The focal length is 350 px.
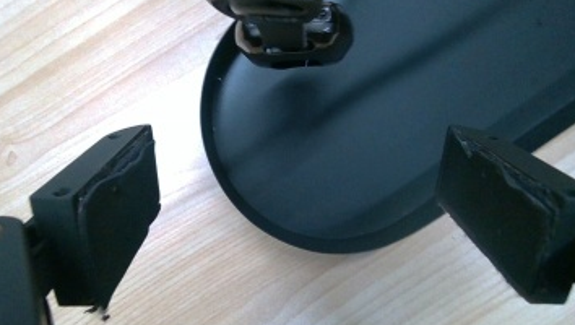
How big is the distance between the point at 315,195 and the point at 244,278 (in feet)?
0.23

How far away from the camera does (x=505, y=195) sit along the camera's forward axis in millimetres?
77

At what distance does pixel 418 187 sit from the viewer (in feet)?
0.73

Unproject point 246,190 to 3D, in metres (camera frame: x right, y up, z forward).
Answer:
(-0.026, -0.018, 0.223)

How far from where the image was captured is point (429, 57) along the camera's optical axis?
0.729ft

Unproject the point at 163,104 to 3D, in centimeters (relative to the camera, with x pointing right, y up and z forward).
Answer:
(-8.0, 3.7, 22.3)

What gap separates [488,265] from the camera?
22.3 centimetres

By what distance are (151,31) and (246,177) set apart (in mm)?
113

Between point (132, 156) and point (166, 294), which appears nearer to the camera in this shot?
point (132, 156)

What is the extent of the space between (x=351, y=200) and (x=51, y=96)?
0.676ft

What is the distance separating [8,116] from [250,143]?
0.16m

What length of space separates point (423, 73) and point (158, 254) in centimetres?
20.3

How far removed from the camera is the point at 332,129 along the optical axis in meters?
0.22

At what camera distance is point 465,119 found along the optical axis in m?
0.22

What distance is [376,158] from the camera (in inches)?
8.77

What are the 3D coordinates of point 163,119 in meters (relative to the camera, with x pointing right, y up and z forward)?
(-0.080, 0.028, 0.223)

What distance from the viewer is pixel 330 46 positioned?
157 mm

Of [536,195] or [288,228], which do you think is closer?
[536,195]

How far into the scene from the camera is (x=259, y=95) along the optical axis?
22.2 centimetres

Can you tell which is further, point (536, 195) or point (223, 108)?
point (223, 108)
